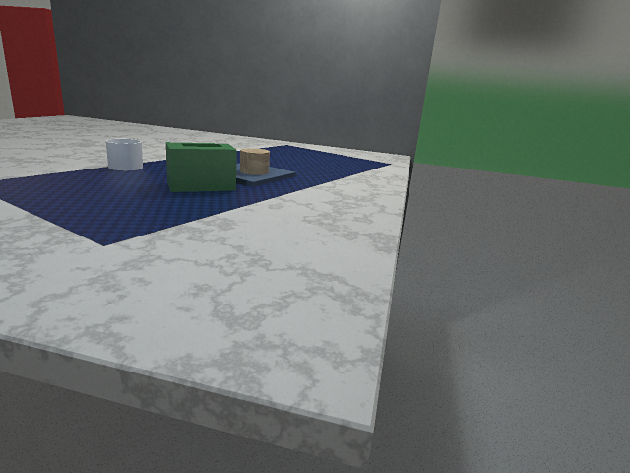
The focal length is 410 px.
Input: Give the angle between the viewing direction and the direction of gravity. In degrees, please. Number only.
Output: 70
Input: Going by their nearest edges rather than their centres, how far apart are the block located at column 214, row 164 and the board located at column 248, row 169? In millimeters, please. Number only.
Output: 5
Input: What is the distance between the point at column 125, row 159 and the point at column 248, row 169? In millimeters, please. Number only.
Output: 198
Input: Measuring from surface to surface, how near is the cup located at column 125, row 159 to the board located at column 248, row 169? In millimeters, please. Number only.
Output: 102
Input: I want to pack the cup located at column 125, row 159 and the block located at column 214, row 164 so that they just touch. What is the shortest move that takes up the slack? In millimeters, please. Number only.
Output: 99
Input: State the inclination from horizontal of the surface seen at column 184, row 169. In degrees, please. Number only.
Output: 90
